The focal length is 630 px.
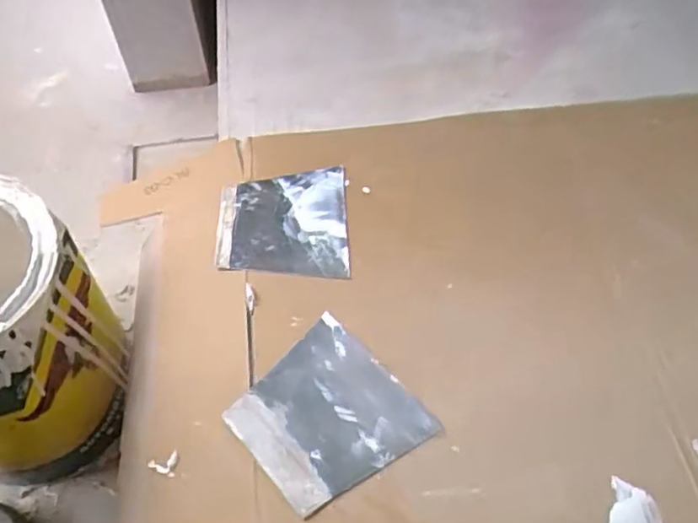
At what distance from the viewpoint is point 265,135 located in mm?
568

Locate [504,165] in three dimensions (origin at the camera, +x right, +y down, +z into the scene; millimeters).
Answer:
(130, -80, 523)

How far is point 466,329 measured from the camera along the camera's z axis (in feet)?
1.434

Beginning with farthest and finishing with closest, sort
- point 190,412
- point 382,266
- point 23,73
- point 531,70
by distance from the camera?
point 23,73, point 531,70, point 382,266, point 190,412

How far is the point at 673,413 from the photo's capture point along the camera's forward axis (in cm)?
39.7

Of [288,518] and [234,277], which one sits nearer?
[288,518]

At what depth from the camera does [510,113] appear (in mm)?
550

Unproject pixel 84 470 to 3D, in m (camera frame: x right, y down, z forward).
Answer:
(-0.223, 0.176, 0.529)

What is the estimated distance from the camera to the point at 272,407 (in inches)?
15.75

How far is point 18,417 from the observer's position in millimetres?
422

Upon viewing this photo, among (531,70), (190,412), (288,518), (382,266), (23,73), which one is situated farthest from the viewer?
(23,73)

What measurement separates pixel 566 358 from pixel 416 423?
0.377ft

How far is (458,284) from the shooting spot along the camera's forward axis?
1.501 ft

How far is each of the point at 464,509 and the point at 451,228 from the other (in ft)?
0.678

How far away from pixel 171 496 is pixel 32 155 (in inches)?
22.05

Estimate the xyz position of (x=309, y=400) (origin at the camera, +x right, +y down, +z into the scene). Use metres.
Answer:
(-0.025, 0.089, 0.403)

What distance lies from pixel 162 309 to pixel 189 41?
1.689ft

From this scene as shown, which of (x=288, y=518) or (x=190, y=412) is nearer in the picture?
(x=288, y=518)

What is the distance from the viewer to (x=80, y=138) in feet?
2.580

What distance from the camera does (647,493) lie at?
1.202 ft

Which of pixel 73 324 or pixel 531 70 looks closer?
pixel 73 324

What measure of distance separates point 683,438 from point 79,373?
0.425 m

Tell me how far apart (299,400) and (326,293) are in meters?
0.085
